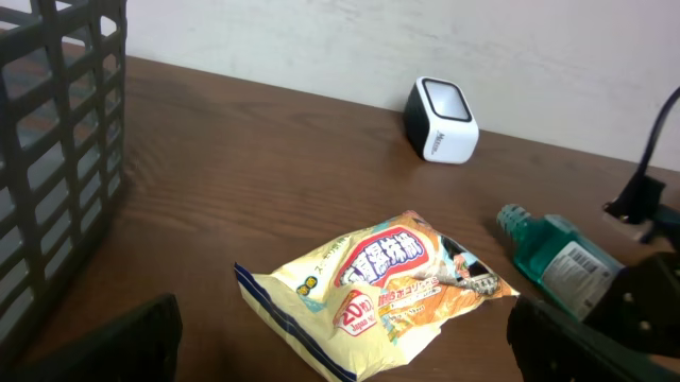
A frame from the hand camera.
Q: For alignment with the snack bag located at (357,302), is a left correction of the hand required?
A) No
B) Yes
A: A) No
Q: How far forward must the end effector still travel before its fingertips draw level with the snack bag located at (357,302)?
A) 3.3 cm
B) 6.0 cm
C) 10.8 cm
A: C) 10.8 cm
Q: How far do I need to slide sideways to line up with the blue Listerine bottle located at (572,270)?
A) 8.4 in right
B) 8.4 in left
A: A) 8.4 in right
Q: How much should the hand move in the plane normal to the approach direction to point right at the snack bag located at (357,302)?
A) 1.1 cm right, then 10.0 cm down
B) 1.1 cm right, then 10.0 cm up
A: A) 1.1 cm right, then 10.0 cm down
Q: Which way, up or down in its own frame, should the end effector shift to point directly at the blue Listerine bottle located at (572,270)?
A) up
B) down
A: B) down
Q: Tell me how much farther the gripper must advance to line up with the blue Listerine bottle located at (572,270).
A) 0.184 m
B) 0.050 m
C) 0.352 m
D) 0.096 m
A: A) 0.184 m
